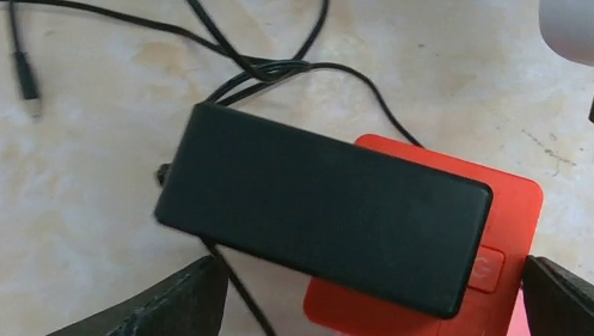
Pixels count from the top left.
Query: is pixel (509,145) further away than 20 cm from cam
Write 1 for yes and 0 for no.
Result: 1
